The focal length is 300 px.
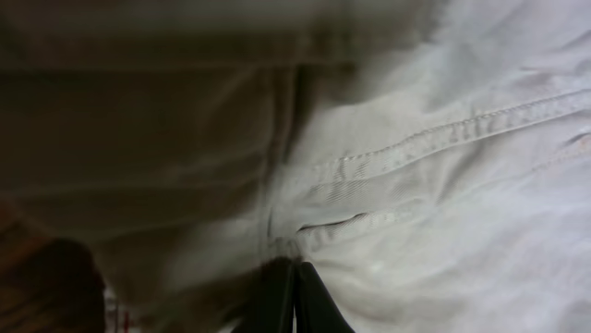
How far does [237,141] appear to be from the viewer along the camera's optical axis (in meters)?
0.11

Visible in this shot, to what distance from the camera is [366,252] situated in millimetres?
119

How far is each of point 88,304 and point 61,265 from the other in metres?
0.02

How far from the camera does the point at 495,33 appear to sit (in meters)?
0.13

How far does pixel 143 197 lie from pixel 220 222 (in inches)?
1.17

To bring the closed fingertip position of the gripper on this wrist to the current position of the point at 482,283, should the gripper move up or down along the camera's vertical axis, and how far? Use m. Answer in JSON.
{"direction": "down", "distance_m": 0.021}

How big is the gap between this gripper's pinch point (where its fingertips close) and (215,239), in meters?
0.03

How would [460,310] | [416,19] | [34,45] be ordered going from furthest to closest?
[460,310] → [416,19] → [34,45]

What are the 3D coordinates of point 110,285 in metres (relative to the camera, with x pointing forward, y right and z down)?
(0.118, -0.074, 0.047)

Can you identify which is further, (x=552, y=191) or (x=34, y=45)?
(x=552, y=191)

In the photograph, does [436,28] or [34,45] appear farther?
[436,28]

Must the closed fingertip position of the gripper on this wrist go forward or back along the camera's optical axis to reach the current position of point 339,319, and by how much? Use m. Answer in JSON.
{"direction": "back", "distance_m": 0.036}

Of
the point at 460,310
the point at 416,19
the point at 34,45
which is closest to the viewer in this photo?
the point at 34,45

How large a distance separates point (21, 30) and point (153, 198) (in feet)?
0.21

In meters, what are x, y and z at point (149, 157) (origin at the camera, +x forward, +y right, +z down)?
(0.108, -0.053, -0.004)

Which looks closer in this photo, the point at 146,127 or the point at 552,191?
the point at 146,127

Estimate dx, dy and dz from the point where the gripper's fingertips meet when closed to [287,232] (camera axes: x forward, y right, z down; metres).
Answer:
(0.016, -0.002, -0.010)

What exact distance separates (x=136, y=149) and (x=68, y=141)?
2.1 cm

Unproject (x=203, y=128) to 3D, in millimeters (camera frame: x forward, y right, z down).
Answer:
(109, -34, -14)

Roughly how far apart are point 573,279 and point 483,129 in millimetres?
107

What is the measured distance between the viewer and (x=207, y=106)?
109 millimetres

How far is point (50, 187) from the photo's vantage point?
4.05 inches

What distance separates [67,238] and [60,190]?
19 mm

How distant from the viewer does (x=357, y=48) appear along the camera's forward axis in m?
0.11

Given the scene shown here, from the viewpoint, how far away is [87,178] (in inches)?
4.12

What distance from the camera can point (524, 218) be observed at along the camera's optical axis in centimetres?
14.1

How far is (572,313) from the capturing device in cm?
16.1
